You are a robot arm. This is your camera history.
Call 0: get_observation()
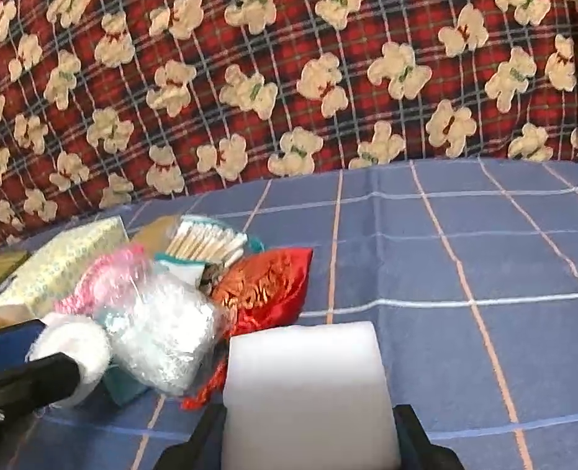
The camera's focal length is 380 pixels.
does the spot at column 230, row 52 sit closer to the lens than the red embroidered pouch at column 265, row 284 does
nope
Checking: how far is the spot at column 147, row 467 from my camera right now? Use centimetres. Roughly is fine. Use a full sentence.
Looking through the camera, the spot at column 147, row 467 is about 15 cm away.
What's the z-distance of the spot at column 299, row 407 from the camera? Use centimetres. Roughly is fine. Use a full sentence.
Relative to the camera, the spot at column 299, row 407 sits at a depth of 11 cm.
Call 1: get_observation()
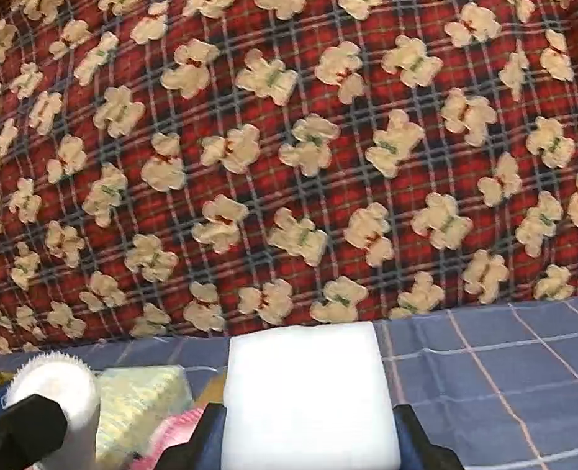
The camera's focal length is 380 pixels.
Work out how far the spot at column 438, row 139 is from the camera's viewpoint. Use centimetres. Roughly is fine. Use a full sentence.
The camera sees the spot at column 438, row 139 at a depth of 44 cm.
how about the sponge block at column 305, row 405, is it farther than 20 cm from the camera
nope
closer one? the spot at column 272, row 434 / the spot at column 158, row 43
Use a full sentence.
Depth-wise, of the spot at column 272, row 434 and the spot at column 158, row 43, the nearer is the spot at column 272, row 434.
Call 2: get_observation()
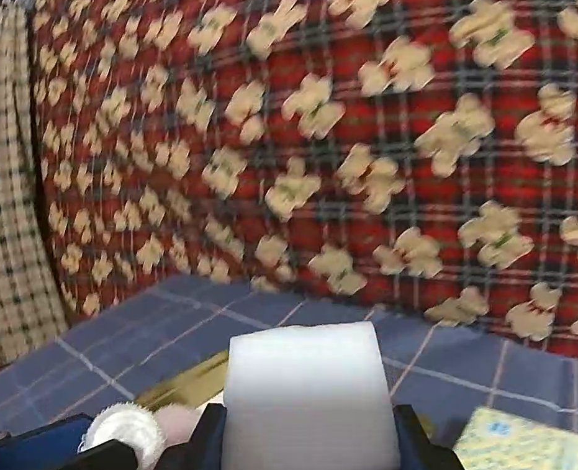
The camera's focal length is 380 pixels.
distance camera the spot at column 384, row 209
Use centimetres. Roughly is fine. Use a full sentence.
The z-distance from the camera to the spot at column 384, row 209 is 41 cm.
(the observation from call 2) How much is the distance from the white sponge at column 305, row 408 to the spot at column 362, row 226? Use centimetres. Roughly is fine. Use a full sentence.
distance from the white sponge at column 305, row 408 to the spot at column 362, row 226 is roughly 34 cm
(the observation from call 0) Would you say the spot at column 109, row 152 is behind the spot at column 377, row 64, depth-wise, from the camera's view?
yep
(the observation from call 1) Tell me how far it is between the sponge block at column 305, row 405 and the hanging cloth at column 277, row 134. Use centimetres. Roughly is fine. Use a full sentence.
Measured in 3D, the distance from the sponge block at column 305, row 405 to the hanging cloth at column 277, row 134 is 39 cm.
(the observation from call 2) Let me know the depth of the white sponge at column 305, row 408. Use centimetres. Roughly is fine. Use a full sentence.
The z-distance from the camera to the white sponge at column 305, row 408 is 11 cm.
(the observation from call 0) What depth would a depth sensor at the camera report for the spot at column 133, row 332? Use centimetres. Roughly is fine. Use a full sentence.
From the lens, the spot at column 133, row 332 is about 18 cm away.
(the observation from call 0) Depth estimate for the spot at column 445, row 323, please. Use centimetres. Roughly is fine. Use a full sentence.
Along the camera's viewing axis, the spot at column 445, row 323 is 20 cm out.
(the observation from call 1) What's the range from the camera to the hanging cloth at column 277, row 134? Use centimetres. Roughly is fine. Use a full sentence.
The camera sees the hanging cloth at column 277, row 134 at a depth of 46 cm.
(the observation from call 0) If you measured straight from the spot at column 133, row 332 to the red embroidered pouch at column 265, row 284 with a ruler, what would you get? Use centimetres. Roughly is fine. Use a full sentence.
distance from the spot at column 133, row 332 to the red embroidered pouch at column 265, row 284 is roughly 8 cm
